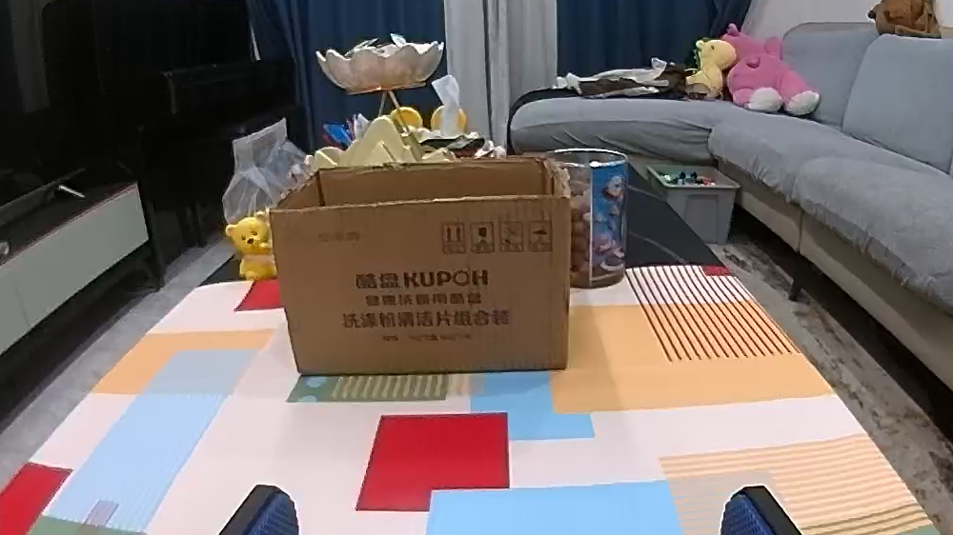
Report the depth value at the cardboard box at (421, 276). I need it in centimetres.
Around 44.6 cm
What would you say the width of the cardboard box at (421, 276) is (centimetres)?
Around 22.9 cm
